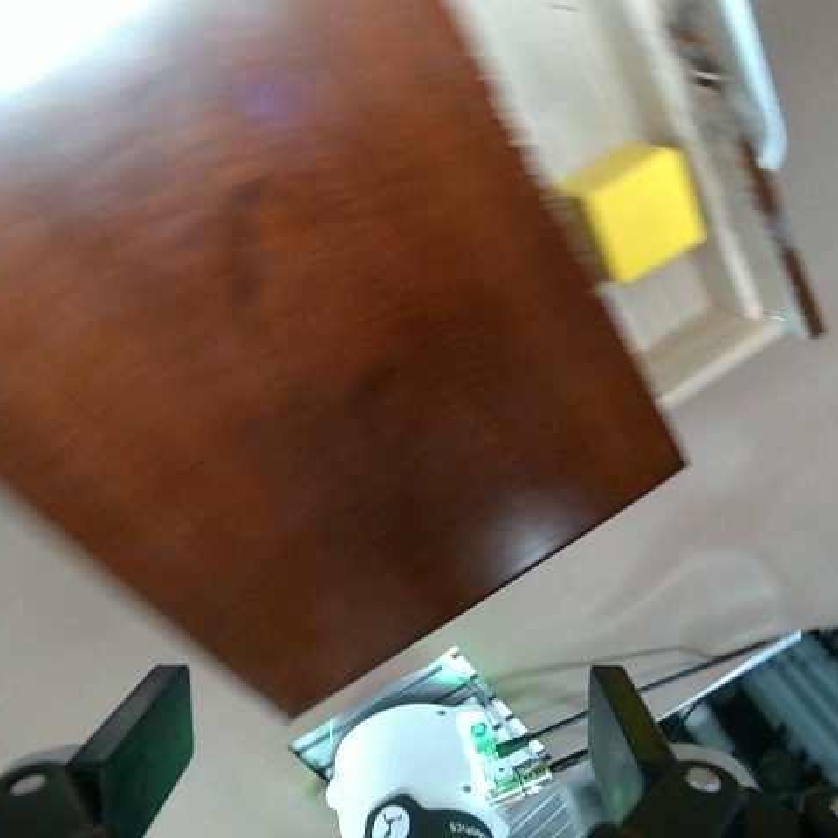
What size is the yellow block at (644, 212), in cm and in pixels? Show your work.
Actual size ~ 6.0 cm
Edge pixels: (612, 154), (670, 258)
Apparent size = sqrt((670 - 612)**2 + (258 - 154)**2) = 119 px
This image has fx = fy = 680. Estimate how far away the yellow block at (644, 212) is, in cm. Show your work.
Depth = focal length * actual size / apparent size = 680 * 6.0 / 119 = 34.3 cm
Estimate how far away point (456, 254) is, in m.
0.273
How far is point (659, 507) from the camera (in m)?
0.630
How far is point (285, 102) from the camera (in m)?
0.237
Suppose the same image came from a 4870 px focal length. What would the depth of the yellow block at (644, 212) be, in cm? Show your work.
Depth = focal length * actual size / apparent size = 4870 * 6.0 / 119 = 245.5 cm
